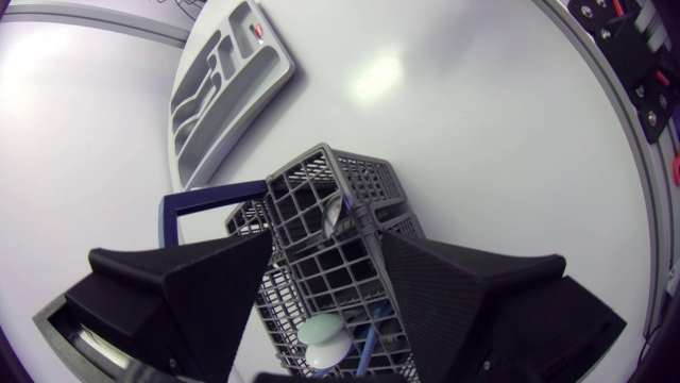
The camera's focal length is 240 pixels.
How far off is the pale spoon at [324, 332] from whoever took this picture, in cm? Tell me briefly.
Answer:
The z-distance from the camera to the pale spoon at [324, 332] is 13.5 centimetres.
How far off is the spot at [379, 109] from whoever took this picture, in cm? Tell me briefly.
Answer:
The z-distance from the camera to the spot at [379, 109] is 26.4 centimetres.
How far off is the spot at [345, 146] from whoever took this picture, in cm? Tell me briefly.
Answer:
The z-distance from the camera to the spot at [345, 146] is 28.9 centimetres.
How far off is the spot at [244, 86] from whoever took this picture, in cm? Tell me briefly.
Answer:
The z-distance from the camera to the spot at [244, 86] is 38.8 centimetres.
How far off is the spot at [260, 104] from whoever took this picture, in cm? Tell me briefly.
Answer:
The z-distance from the camera to the spot at [260, 104] is 35.0 centimetres.
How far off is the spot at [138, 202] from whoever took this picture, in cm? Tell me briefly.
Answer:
The z-distance from the camera to the spot at [138, 202] is 53.5 centimetres.
